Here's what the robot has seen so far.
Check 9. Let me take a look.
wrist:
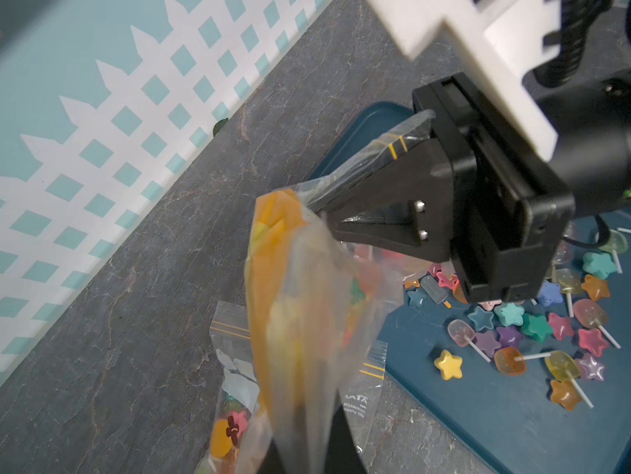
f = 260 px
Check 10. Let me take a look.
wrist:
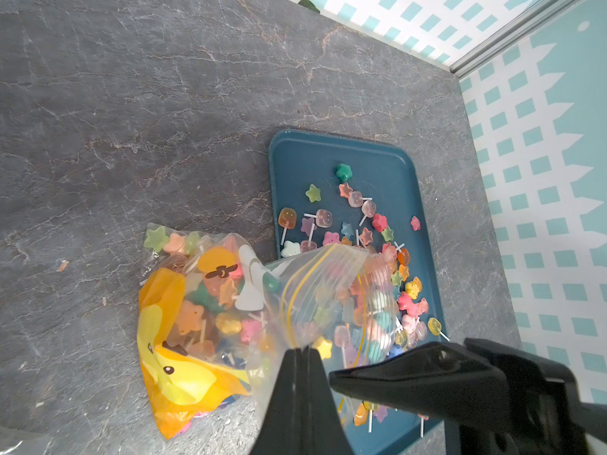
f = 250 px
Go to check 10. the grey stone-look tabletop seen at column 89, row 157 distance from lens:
21.7 centimeters
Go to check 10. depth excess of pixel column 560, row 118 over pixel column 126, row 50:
26.4 centimeters
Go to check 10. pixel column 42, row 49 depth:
21.2 centimeters
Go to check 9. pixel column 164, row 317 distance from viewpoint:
35.9 centimeters
